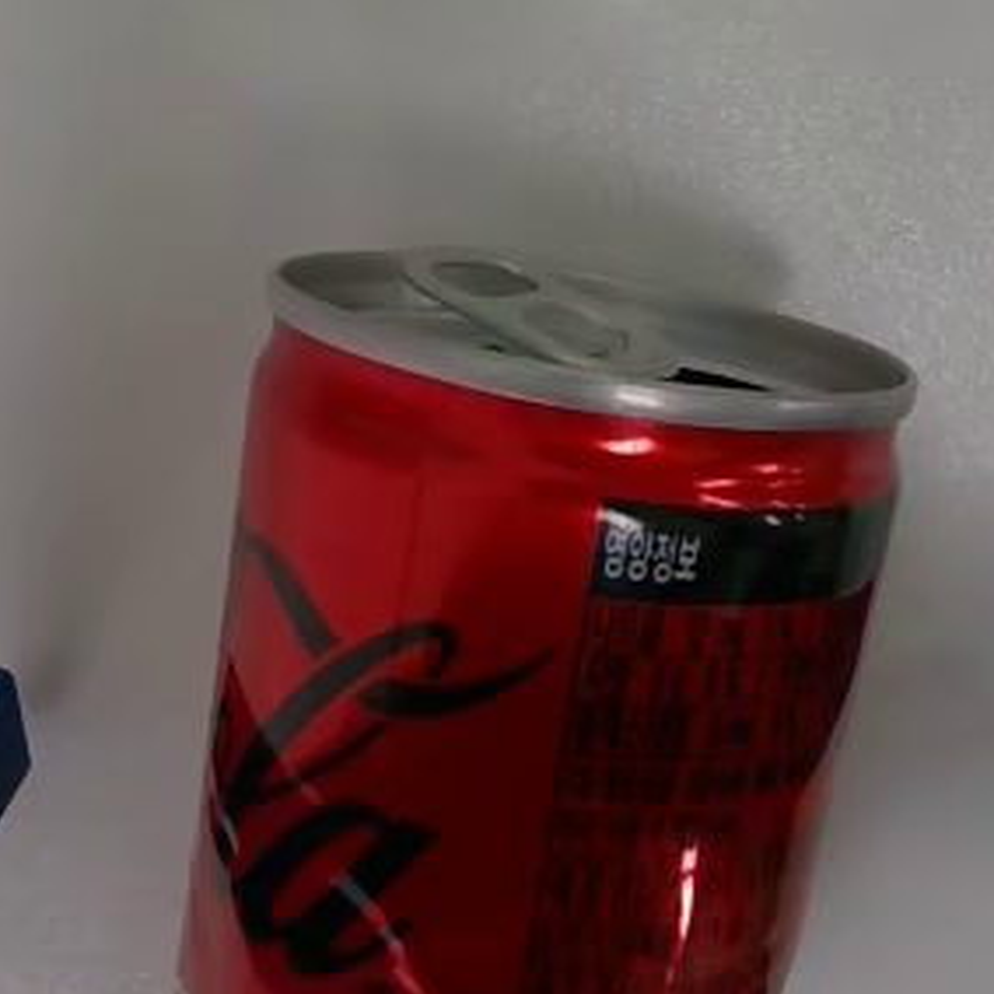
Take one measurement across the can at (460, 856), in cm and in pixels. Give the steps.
Physical span ~ 4.5 cm
Endpoints: (201, 820), (794, 904)
Span in pixels = sqrt((794 - 201)**2 + (904 - 820)**2) = 599 px
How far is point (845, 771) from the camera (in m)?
0.144
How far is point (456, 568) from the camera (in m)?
0.089
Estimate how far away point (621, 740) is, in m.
0.089
